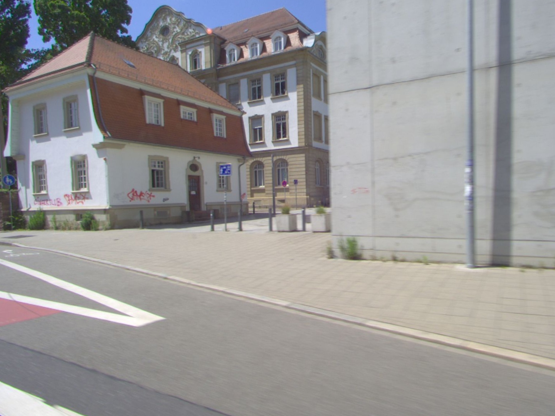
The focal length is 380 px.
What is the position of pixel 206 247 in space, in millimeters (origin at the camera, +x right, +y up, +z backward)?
(-2256, -1235, -12347)

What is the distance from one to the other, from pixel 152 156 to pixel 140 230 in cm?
499

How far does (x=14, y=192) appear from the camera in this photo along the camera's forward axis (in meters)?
24.0

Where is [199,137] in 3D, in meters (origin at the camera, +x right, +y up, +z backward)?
(-5.08, 4.48, -25.52)

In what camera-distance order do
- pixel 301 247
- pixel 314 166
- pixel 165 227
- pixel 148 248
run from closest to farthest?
pixel 301 247 → pixel 148 248 → pixel 165 227 → pixel 314 166

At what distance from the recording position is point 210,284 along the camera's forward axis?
25.5ft

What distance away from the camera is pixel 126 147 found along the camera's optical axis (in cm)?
2095

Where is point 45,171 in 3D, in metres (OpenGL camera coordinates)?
(-13.63, 2.07, -23.66)

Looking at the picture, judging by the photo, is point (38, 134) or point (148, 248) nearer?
point (148, 248)

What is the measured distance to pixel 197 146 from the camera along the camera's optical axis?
24869 millimetres

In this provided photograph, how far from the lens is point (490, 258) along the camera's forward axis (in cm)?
718

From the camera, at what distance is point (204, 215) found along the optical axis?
2486 centimetres

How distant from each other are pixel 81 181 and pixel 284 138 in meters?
29.2

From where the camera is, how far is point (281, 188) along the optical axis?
39.6 metres

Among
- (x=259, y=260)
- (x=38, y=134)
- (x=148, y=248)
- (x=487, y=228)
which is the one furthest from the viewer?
(x=38, y=134)

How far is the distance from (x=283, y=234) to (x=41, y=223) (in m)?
16.3

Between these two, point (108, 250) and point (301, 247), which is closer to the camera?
point (301, 247)

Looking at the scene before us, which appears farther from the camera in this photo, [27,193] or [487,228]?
[27,193]

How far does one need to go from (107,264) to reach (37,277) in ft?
7.19

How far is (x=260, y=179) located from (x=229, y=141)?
1411cm

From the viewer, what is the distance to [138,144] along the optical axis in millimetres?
20970

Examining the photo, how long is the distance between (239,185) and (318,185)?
14160 mm

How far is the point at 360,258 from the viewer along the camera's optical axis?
28.5ft
